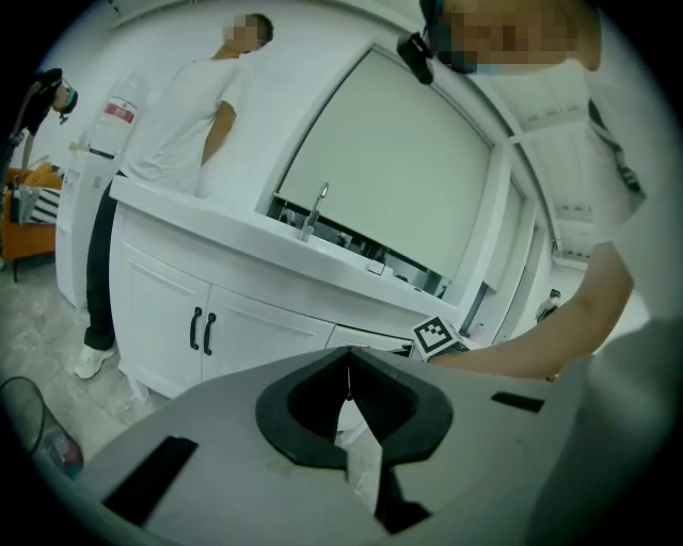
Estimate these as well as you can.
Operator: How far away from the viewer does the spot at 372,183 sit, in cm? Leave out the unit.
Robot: 94.0
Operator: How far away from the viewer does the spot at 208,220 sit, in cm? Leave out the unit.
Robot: 22.2
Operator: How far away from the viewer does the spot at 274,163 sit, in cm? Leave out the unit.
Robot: 63.7
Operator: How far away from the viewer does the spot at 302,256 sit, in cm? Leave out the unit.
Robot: 28.0
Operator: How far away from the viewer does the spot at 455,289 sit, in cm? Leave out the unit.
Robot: 126.2
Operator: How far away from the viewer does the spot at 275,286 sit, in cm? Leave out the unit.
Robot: 31.6
